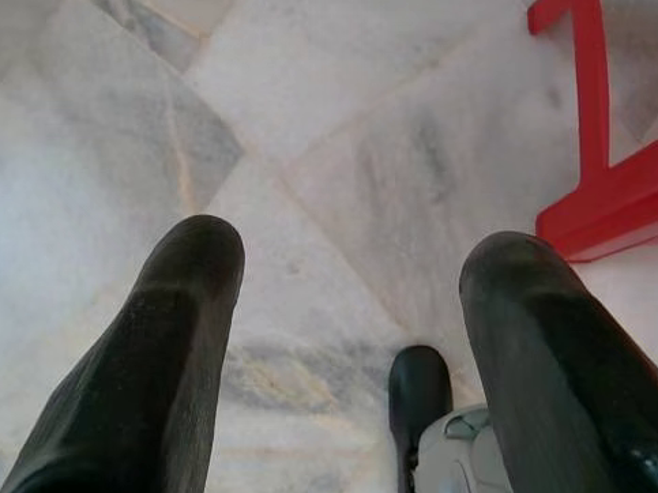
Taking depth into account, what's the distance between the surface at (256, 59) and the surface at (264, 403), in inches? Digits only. 17.0
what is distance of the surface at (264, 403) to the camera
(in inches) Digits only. 25.5
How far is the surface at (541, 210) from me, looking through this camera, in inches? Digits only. 26.9
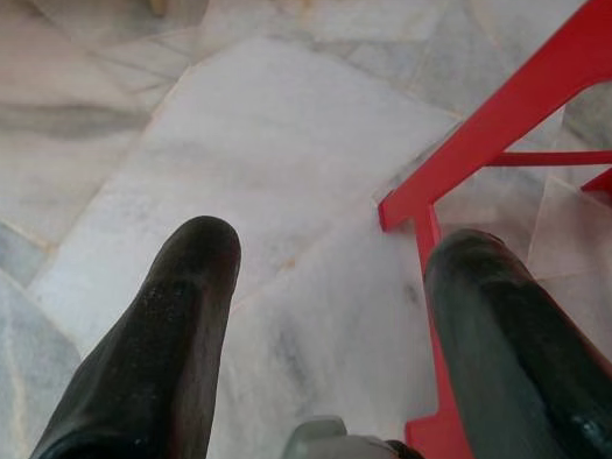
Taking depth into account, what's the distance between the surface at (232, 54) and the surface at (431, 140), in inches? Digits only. 12.8
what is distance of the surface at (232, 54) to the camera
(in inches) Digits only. 28.2
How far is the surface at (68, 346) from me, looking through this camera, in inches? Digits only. 21.6
